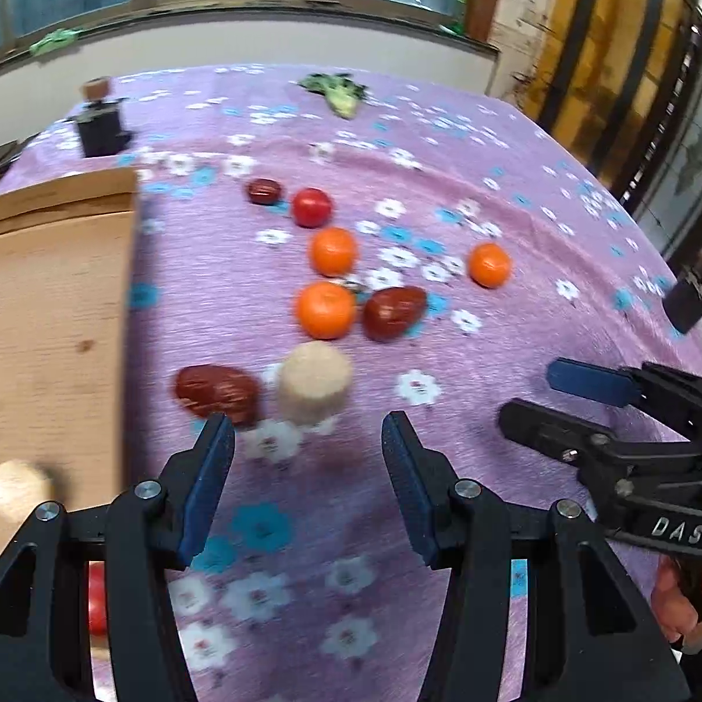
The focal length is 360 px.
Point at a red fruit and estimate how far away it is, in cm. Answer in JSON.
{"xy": [313, 206], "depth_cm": 24.8}
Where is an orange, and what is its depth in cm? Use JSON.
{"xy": [326, 309], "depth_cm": 18.9}
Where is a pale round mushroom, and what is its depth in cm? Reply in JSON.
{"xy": [19, 485], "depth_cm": 10.7}
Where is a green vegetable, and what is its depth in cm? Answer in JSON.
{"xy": [342, 94], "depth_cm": 42.2}
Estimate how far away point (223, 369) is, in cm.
16.3
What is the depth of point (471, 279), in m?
0.246
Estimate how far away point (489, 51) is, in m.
0.996
